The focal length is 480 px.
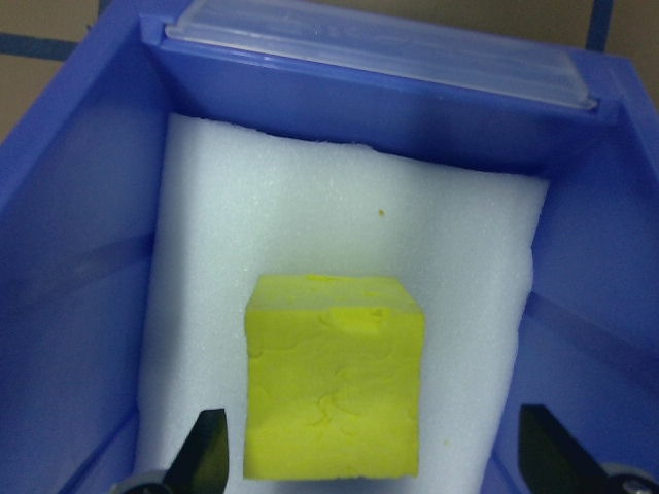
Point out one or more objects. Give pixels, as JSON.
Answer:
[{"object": "white foam sheet", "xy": [340, 237]}]

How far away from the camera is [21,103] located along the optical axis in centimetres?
21.0

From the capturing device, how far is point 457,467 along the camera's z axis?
20.7 cm

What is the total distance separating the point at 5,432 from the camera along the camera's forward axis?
0.127m

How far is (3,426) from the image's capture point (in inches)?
4.97

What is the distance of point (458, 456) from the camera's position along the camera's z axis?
0.206 meters

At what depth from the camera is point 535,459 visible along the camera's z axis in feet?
0.391

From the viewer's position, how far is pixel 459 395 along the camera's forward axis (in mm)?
203

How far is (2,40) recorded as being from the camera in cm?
20.7
